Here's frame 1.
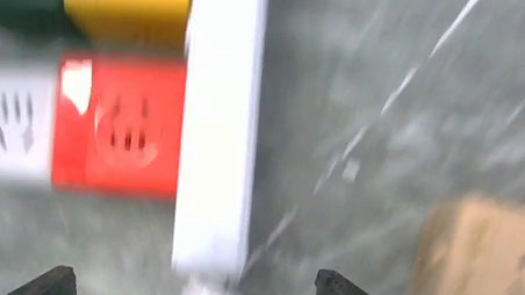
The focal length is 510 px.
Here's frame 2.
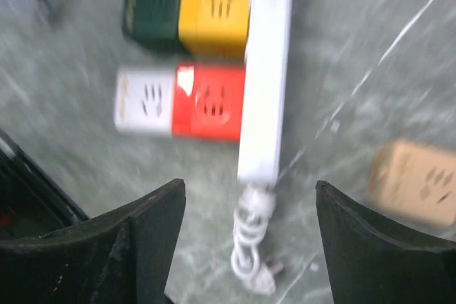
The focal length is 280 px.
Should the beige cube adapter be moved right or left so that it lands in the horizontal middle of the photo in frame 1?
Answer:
left
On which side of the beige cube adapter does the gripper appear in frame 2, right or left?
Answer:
left
